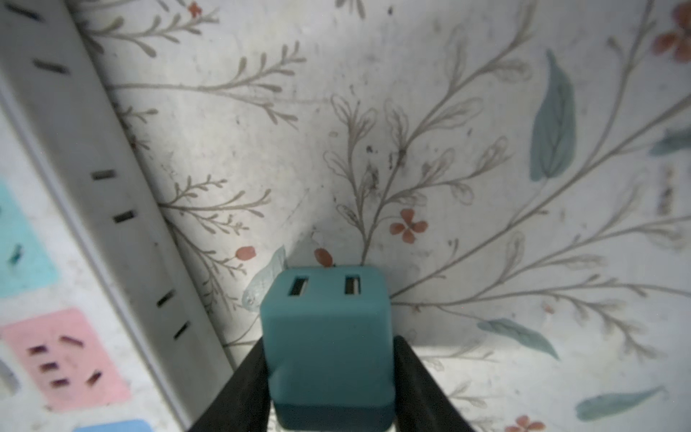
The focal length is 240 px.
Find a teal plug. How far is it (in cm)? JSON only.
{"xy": [325, 311], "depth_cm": 7.3}
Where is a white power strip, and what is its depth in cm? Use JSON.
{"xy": [70, 174], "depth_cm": 6.4}
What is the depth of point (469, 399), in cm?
10.5
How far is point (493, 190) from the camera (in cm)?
8.1
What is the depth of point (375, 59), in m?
0.074
